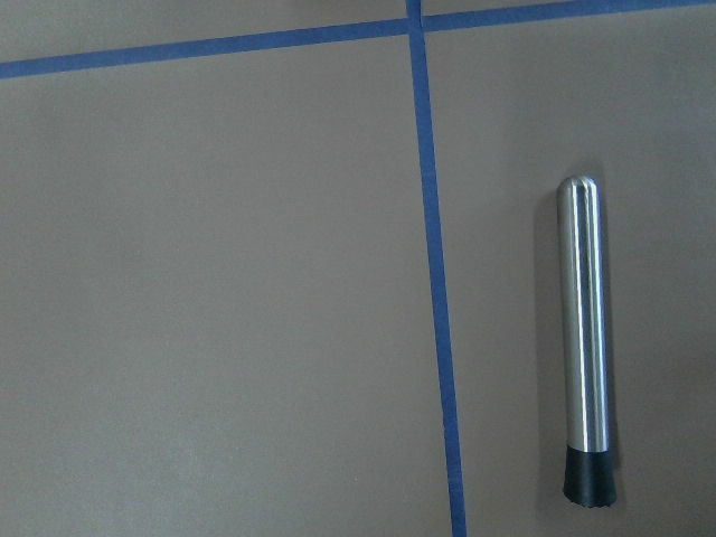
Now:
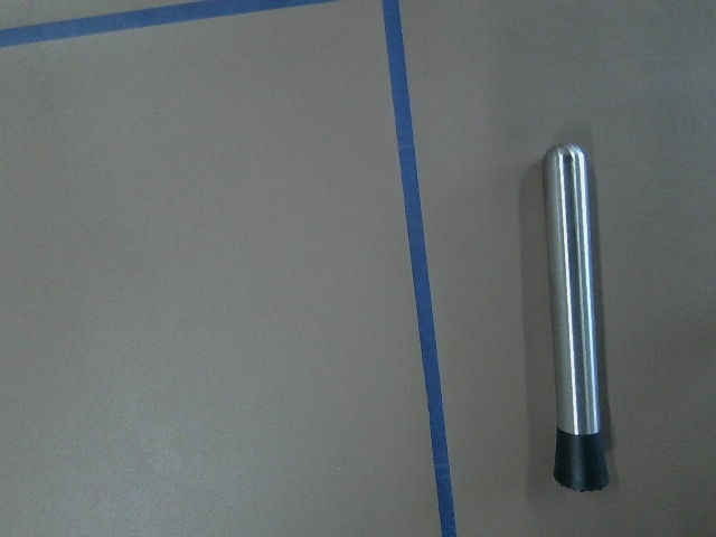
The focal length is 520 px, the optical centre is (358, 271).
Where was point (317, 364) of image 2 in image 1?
[338, 377]
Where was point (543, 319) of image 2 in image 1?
[554, 340]
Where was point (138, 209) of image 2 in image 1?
[173, 226]
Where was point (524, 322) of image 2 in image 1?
[536, 342]
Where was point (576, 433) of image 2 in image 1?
[586, 450]
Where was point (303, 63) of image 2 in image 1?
[334, 93]
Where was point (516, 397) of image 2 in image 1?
[528, 414]
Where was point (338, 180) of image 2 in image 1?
[363, 203]
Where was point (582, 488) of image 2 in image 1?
[590, 504]
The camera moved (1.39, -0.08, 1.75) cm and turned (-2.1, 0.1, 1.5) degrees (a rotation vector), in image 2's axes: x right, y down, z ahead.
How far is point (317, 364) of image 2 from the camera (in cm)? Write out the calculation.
Match in image 1: (338, 377)
Lens distortion: small
Without the rotation = (338, 377) rotated by (2.1, -0.1, -1.5) degrees = (340, 358)
Disparity in x = 340 − 317 = 23 px
Pixels from centre = 340 − 358 = -18 px
Depth = (focal length × move right − pixels from centre × move ahead) ÷ disparity = (520 × 1.39 − (-18) × 1.75) ÷ 23 = (722.8 − (-31.5)) ÷ 23 = 754.3 ÷ 23 = 32.8 cm
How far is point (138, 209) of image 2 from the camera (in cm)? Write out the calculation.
Match in image 1: (173, 226)
Lens distortion: small
Without the rotation = (173, 226) rotated by (2.1, -0.1, -1.5) degrees = (170, 212)
Disparity in x = 170 − 138 = 32 px
Pixels from centre = 170 − 358 = -188 px
Depth = (focal length × move right − pixels from centre × move ahead) ÷ disparity = (520 × 1.39 − (-188) × 1.75) ÷ 32 = (722.8 − (-329)) ÷ 32 = 1051.8 ÷ 32 = 32.9 cm
